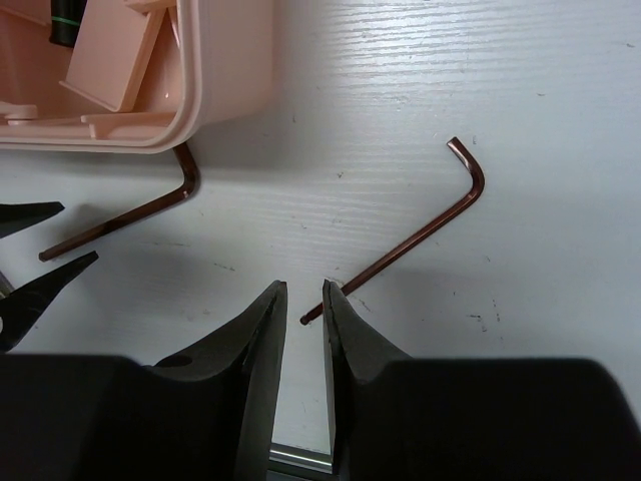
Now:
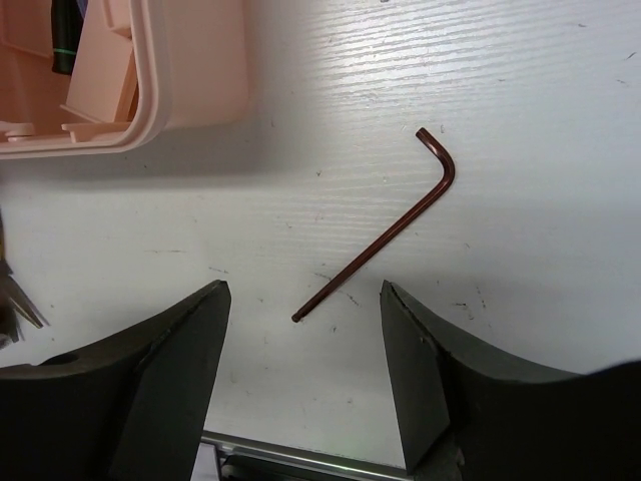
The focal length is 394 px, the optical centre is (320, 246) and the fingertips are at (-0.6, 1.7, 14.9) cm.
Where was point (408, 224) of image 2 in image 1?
[430, 234]
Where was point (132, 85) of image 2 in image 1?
[144, 65]
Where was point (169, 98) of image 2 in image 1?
[209, 98]
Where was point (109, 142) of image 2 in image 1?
[143, 143]
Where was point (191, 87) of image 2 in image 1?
[227, 82]
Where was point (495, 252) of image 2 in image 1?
[515, 267]
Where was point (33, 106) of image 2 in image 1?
[24, 78]
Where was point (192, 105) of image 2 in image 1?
[225, 101]
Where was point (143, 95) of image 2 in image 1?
[186, 96]
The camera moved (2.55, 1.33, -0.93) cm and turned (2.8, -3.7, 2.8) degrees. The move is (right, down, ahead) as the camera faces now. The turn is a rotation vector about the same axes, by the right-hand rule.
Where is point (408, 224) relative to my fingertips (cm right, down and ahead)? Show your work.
Same point in image 1: (430, 234)
Lens distortion: small
With the camera's turn undone = (430, 234) rotated by (-2.8, 3.7, -2.8) degrees = (458, 247)
Shift in x = 458 - 408 = 50 px
Pixels from centre = 458 - 320 = 138 px
Depth = (focal length * move right - pixels from centre * move ahead) / shift = (394 * 2.55 - 138 * (-0.93)) / 50 = (1004.7 - (-128.34)) / 50 = 1133.04 / 50 = 22.7 cm
Right of the camera = (x - centre x) * depth / focal length = (408 - 320) * 22.7 / 394 = 5.1 cm
Down from the camera = (y - centre y) * depth / focal length = (224 - 246) * 22.7 / 394 = -1.3 cm
From the fingertips = (right, down, depth) - fingertips = (5.1, -1.3, 22.7) - (-0.6, 1.7, 14.9) = (5.7, -3.0, 7.8) cm
If I closed now, would that point be between the fingertips? no
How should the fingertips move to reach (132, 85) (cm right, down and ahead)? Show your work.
Same point in image 1: (144, 65)
Lens distortion: small
With the camera's turn undone = (144, 65) rotated by (-2.8, 3.7, -2.8) degrees = (169, 100)
Shift in x = 169 - 132 = 37 px
Pixels from centre = 169 - 320 = -151 px
Depth = (focal length * move right - pixels from centre * move ahead) / shift = (394 * 2.55 - (-151) * (-0.93)) / 37 = (1004.7 - 140.43) / 37 = 864.27 / 37 = 23.4 cm
Right of the camera: about -11.3 cm
Down from the camera: about -9.7 cm
From the fingertips = (right, down, depth) - fingertips = (-11.3, -9.7, 23.4) - (-0.6, 1.7, 14.9) = (-10.7, -11.4, 8.5) cm
If I closed now, would that point be between the fingertips? no
